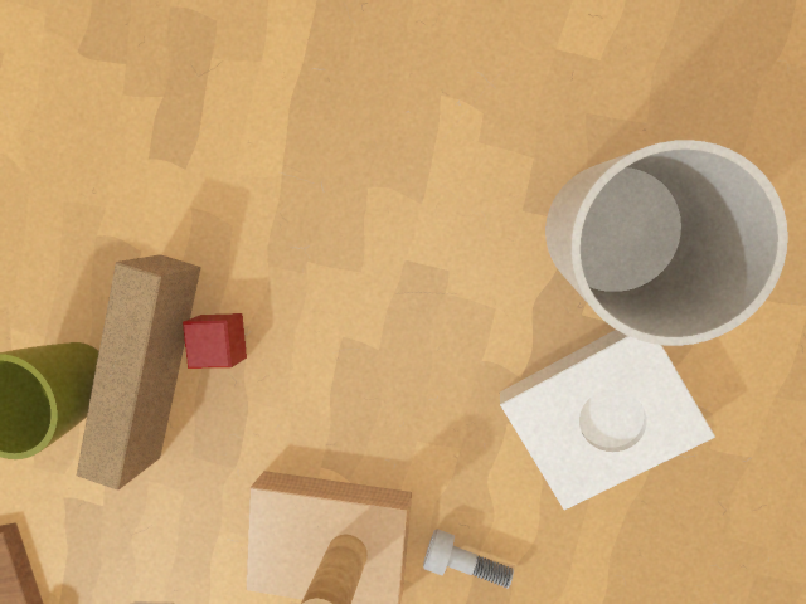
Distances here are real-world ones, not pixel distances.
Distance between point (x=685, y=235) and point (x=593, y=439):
95 millimetres
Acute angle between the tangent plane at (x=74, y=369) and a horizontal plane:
83 deg
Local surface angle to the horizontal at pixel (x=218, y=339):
1 deg
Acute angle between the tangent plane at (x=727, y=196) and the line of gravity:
0 deg
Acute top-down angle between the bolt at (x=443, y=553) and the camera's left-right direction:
18 deg
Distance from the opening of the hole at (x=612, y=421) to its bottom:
5 millimetres
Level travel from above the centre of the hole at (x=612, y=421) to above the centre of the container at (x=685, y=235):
80 millimetres
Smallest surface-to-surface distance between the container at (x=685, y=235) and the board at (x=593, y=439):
11 millimetres
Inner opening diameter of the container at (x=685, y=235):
53 millimetres
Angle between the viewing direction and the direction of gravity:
12 deg
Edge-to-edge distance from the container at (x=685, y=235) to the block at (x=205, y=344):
146 millimetres
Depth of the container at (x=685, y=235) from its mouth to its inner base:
91 millimetres
